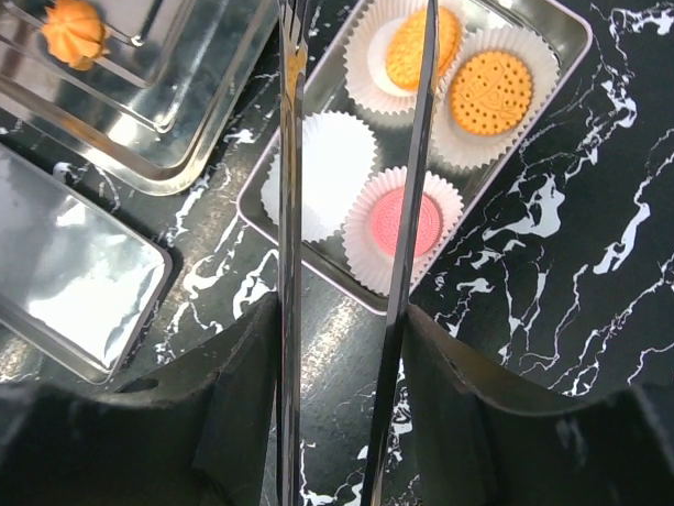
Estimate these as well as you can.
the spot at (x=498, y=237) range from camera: 0.282 meters
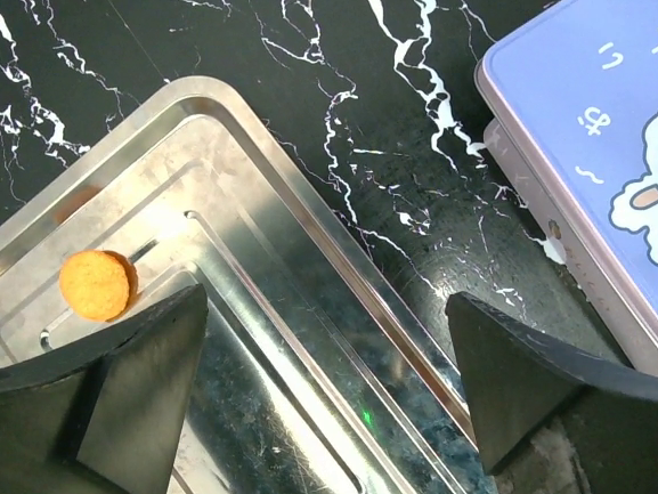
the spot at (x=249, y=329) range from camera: 0.266 meters
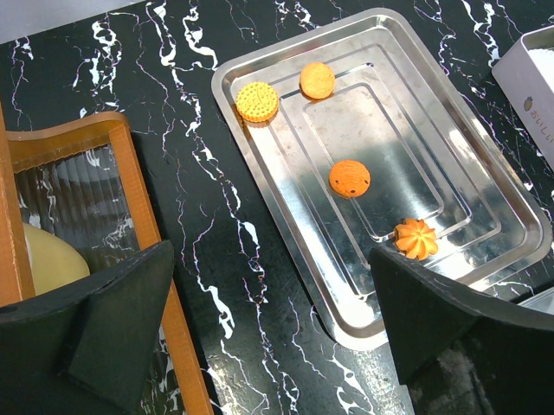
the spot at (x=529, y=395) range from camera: 0.063 meters
